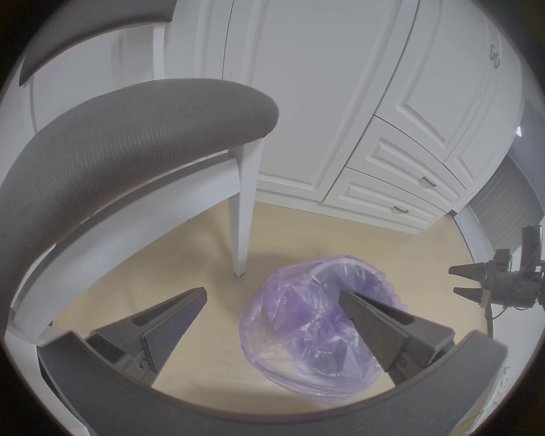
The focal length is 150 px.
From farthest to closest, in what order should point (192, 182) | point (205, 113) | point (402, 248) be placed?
point (402, 248) > point (192, 182) > point (205, 113)

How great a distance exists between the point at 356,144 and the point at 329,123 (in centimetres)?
10.8

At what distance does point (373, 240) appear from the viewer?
24.57 inches

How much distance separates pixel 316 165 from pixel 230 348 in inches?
23.23

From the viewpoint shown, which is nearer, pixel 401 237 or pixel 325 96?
pixel 325 96

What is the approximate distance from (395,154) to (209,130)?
553mm

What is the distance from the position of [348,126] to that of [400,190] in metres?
0.365

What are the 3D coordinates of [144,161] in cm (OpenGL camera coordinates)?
(-5.4, 2.4, -4.8)

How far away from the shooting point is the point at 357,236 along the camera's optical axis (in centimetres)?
61.8

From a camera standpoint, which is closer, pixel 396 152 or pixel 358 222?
pixel 396 152

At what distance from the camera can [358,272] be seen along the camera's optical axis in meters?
0.264

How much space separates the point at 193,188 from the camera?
107 mm

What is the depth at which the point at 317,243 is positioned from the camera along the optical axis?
55.4 centimetres

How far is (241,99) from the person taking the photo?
0.080 metres

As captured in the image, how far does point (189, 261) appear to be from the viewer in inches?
16.39

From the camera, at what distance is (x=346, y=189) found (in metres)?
0.509

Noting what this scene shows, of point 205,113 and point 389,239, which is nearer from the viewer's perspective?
point 205,113

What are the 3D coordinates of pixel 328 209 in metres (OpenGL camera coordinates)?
(0.247, 0.038, -0.616)

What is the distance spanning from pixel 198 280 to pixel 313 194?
1.619 ft

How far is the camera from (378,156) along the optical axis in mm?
387

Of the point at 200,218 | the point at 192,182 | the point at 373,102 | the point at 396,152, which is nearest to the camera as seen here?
the point at 192,182

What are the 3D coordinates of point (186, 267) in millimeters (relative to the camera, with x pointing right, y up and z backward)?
(-267, -152, -403)

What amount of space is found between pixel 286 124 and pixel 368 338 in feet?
1.434
